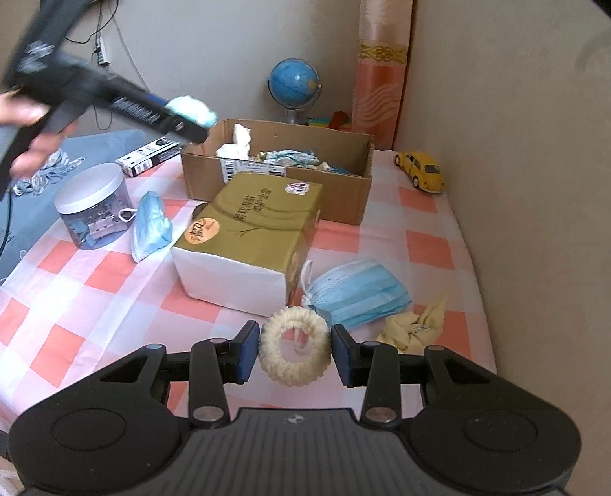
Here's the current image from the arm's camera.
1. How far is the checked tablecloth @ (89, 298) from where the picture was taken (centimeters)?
Estimated at 23.5 cm.
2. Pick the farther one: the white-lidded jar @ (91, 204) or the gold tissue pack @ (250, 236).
the white-lidded jar
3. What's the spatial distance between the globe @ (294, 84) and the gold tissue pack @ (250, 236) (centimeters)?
About 98.5 cm, straight-line.
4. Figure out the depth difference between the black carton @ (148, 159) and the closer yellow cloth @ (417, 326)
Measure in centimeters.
Around 22.8 cm, I think.
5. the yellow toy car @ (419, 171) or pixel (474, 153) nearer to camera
Pixel (474, 153) sits closer.
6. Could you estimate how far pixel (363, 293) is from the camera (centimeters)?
22.8 cm from the camera.
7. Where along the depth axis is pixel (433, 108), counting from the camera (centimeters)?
51.1 cm, roughly.
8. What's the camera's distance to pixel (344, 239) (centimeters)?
31.9 cm or so.
